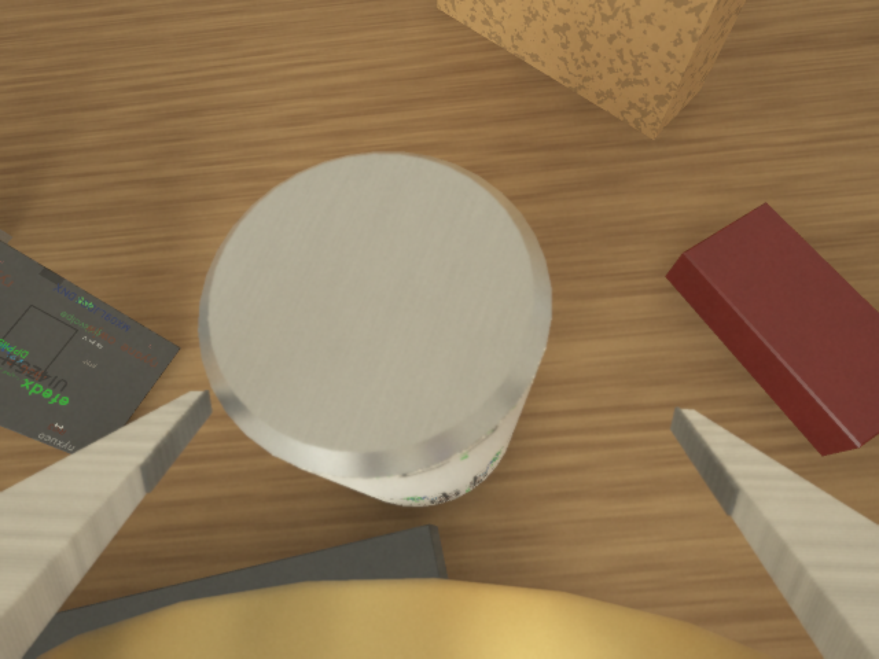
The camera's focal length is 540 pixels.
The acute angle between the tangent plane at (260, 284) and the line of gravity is 90 deg.
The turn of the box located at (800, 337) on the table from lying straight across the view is 59 deg.
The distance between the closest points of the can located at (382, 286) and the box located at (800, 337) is 8 cm.
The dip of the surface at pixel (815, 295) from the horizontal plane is 0 deg.
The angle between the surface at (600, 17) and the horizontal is 90 deg.
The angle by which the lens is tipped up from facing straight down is 21 deg.
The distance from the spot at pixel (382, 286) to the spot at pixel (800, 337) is 16 cm.
